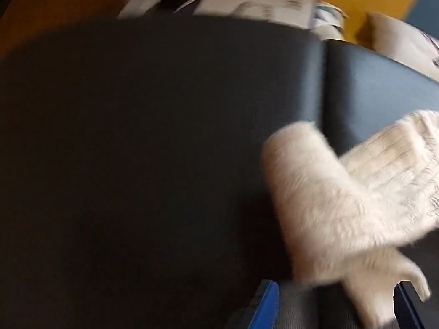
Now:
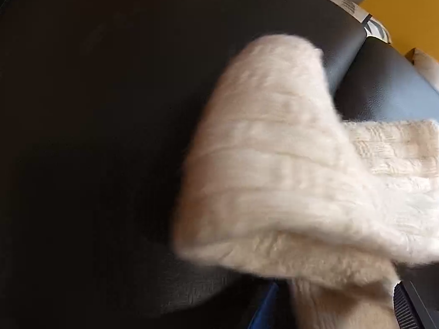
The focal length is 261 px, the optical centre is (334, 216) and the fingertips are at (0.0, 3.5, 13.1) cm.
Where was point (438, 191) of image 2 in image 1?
[420, 175]
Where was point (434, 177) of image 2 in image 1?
[414, 166]
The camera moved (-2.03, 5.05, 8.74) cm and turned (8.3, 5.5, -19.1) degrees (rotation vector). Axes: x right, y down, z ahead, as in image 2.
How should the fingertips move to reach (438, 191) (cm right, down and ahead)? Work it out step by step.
Match in image 1: (420, 175)
Lens distortion: small
With the camera's turn undone = (420, 175) rotated by (-8.3, -5.5, 19.1) degrees = (395, 238)
Shift in y = 238 - 191 = 47 px
Pixels from centre = 238 - 216 = 22 px
Depth = (focal length * move down - pixels from centre * move ahead) / shift = (261 * 5.05 - 22 * 8.74) / 47 = (1318.05 - 192.28) / 47 = 1125.77 / 47 = 24.0 cm
Right of the camera ≈ 10.2 cm
Down from the camera ≈ -2.5 cm
From the fingertips = (right, down, depth) - fingertips = (10.2, -2.5, 24.0) - (0.0, 3.5, 13.1) = (10.2, -6.0, 10.9) cm
Would closing now pinch that exact spot? no
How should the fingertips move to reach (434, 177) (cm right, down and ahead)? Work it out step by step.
Match in image 1: (414, 166)
Lens distortion: small
With the camera's turn undone = (414, 166) rotated by (-8.3, -5.5, 19.1) degrees = (392, 228)
Shift in y = 228 - 177 = 51 px
Pixels from centre = 228 - 216 = 12 px
Depth = (focal length * move down - pixels from centre * move ahead) / shift = (261 * 5.05 - 12 * 8.74) / 51 = (1318.05 - 104.88) / 51 = 1213.17 / 51 = 23.8 cm
Right of the camera ≈ 9.8 cm
Down from the camera ≈ -3.8 cm
From the fingertips = (right, down, depth) - fingertips = (9.8, -3.8, 23.8) - (0.0, 3.5, 13.1) = (9.8, -7.3, 10.7) cm
Would closing now pinch that exact spot? no
